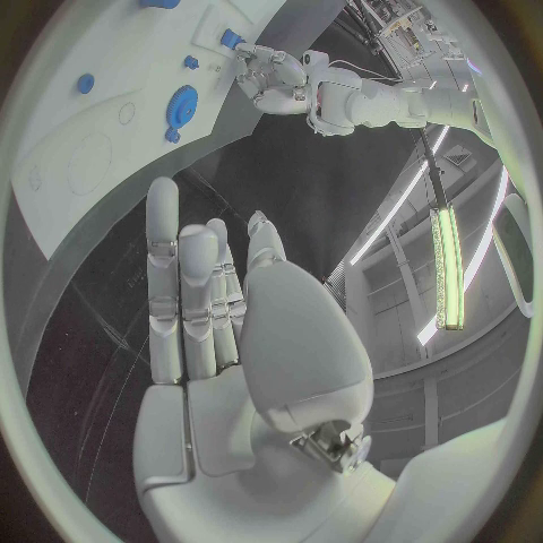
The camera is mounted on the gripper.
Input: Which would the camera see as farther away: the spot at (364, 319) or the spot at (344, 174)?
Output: The spot at (364, 319).
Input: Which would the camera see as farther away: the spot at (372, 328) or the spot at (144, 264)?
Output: The spot at (372, 328).
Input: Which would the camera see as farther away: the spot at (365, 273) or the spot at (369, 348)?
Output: The spot at (365, 273).
